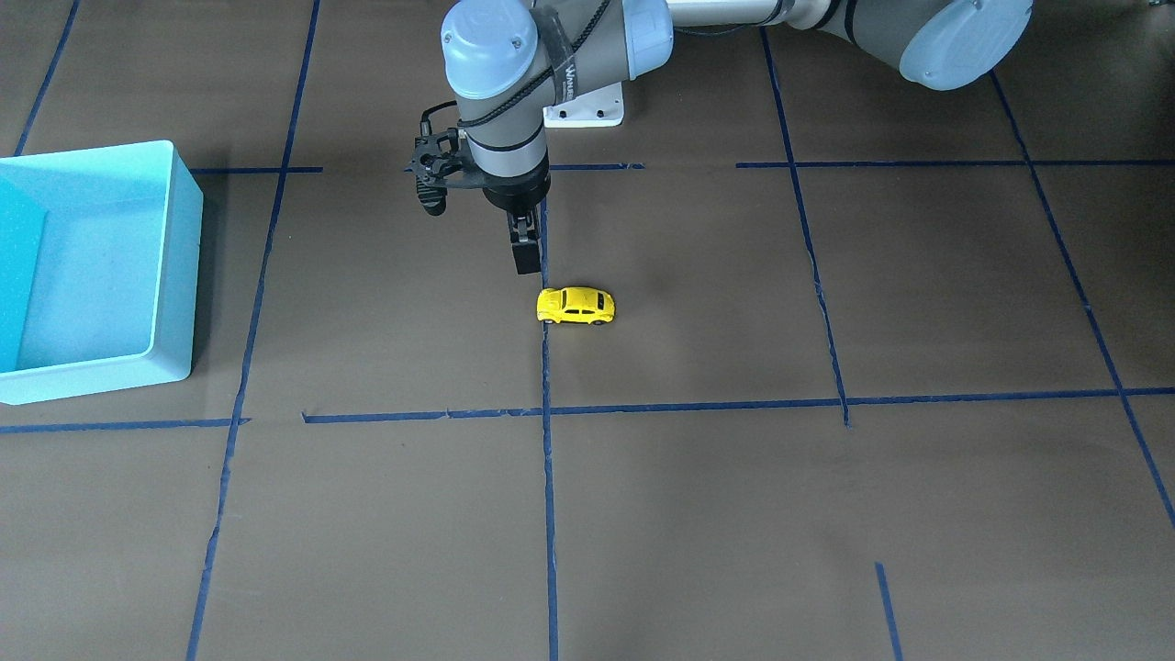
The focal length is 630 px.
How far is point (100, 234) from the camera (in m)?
0.913
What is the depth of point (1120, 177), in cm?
104.2
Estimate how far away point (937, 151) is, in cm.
104.2
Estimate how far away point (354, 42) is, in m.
1.082
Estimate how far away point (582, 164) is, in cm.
100.4
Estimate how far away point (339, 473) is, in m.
0.788
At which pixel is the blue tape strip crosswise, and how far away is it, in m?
(1063, 398), 0.875 m
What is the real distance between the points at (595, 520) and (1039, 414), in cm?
62.2
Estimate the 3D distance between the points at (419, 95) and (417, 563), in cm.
73.1
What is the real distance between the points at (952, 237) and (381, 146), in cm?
90.1
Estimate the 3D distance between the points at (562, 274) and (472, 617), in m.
0.463
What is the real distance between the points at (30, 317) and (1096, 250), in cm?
153.7
